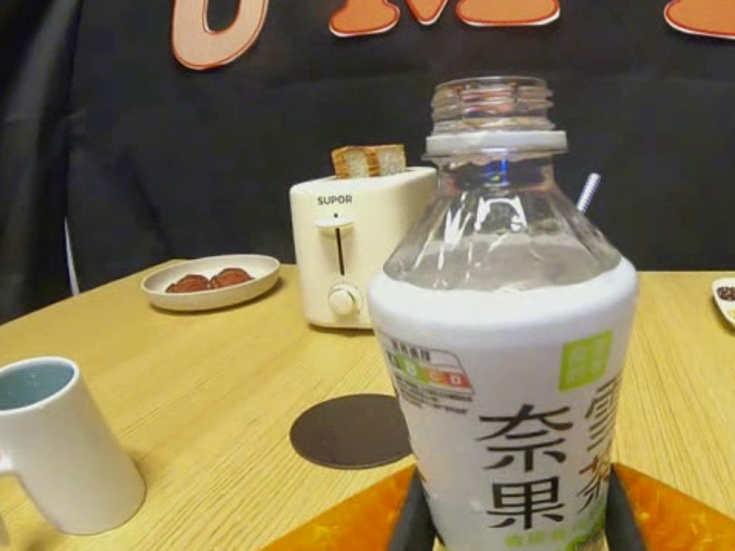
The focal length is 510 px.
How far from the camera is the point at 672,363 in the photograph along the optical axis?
1.076ft

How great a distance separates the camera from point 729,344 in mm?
334

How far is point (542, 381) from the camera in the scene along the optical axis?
83 millimetres

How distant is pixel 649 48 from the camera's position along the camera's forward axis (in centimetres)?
48.8

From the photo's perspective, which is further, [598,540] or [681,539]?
[598,540]

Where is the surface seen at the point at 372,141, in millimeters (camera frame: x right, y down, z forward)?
(1, -205, 664)

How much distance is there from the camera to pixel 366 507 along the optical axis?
12.3 centimetres

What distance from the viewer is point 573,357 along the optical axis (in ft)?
0.268

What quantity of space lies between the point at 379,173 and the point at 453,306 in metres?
0.410

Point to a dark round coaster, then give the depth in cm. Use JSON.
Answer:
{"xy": [349, 431], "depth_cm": 30.7}

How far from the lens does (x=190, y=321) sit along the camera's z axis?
51.8 centimetres

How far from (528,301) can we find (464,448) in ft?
0.129

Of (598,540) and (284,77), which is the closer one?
(598,540)

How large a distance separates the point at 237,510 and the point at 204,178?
0.671m

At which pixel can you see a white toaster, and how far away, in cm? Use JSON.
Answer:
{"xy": [349, 246], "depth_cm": 43.6}

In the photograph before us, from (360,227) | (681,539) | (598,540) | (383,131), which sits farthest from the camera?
(383,131)

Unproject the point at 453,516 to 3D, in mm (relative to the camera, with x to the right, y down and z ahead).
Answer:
(17, 67, 109)

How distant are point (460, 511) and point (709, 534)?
0.193 feet

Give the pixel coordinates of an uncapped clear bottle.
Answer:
[514, 381]

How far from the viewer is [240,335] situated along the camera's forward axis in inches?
18.50

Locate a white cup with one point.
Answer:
(51,446)

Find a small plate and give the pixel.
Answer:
(210, 281)
